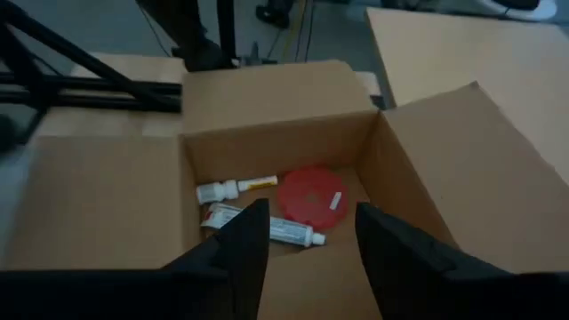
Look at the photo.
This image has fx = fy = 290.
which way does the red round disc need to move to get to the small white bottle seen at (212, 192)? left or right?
left
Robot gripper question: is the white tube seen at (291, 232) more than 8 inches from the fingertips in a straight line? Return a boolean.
true
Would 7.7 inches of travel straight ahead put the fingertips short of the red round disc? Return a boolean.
true
